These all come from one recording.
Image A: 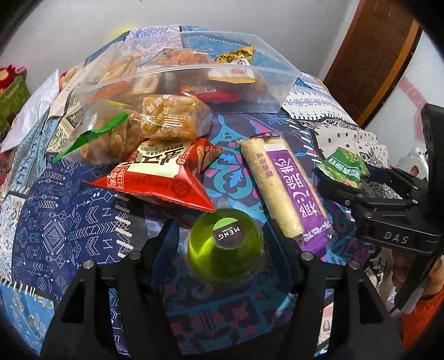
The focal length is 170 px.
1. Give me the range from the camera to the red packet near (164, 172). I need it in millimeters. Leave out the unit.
91
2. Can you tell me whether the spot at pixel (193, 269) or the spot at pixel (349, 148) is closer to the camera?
spot at pixel (193, 269)
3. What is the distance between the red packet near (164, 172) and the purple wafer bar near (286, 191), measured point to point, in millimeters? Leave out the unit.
83
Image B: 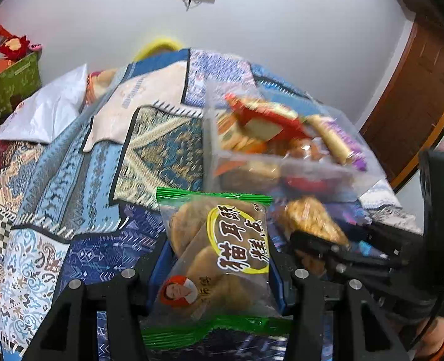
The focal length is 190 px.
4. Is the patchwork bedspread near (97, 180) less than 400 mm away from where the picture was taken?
yes
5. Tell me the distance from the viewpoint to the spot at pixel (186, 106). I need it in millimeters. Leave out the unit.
315
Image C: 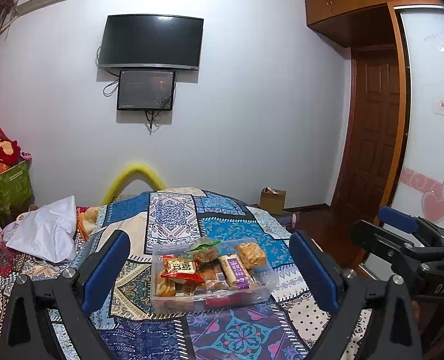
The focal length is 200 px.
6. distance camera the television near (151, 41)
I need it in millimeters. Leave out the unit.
1026
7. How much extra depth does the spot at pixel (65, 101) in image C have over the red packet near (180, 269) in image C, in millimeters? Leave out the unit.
645
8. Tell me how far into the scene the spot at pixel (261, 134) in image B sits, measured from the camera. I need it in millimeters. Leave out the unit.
197
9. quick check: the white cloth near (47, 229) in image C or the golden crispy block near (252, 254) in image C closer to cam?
golden crispy block
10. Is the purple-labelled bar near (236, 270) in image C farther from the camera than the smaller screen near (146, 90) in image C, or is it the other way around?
smaller screen
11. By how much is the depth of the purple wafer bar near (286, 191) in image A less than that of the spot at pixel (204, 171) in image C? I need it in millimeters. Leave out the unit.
1439
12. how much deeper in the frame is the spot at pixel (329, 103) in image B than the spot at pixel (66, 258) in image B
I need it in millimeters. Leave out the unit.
1402
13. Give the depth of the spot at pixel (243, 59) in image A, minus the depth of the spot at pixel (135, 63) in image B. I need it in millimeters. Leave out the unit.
-309
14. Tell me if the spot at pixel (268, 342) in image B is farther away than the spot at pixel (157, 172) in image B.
no
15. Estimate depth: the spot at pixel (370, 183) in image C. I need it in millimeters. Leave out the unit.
1580
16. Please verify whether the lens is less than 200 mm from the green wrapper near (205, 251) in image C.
no
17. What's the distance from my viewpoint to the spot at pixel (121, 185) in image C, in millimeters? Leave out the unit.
1346
